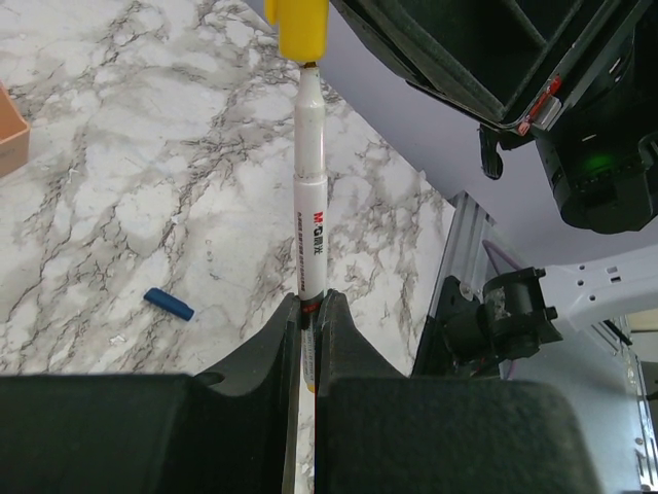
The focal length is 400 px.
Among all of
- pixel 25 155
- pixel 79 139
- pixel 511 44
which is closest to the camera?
pixel 511 44

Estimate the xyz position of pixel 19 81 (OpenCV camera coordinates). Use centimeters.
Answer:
(-27.3, -14.8, 34.7)

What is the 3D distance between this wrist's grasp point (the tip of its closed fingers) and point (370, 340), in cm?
32.4

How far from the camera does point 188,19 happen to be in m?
0.508

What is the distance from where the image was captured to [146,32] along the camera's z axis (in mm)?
457

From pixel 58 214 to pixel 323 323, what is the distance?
1.001 ft

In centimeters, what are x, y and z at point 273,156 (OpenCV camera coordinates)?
(-7.2, -11.6, 49.2)

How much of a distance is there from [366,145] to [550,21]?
0.514 metres

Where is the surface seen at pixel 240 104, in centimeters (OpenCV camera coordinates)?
(-11.5, -18.3, 49.7)

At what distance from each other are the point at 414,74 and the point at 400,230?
17.74 inches

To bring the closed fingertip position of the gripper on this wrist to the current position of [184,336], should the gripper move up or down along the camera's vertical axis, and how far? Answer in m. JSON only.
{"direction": "down", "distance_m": 0.052}

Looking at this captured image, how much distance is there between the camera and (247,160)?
1.522ft

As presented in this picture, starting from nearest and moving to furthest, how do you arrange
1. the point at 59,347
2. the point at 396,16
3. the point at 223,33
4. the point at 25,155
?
the point at 396,16 < the point at 59,347 < the point at 25,155 < the point at 223,33

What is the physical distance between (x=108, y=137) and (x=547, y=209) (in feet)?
2.189

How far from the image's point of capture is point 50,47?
378 millimetres

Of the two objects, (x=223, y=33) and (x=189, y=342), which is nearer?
(x=189, y=342)

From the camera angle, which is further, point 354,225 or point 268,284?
point 354,225

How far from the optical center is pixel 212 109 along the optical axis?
46.6 cm

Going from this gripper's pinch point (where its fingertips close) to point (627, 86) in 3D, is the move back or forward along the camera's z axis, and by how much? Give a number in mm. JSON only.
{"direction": "forward", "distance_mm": 42}

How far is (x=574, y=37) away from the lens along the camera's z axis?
0.390ft

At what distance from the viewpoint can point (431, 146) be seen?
68.8 cm

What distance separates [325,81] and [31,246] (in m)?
0.482

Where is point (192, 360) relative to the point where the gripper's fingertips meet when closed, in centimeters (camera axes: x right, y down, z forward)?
(-10.9, 7.1, 18.4)

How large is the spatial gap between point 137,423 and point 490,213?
0.777 m

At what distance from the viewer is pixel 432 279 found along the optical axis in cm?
57.5

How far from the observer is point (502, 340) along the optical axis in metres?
0.447

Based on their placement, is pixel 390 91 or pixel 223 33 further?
pixel 390 91
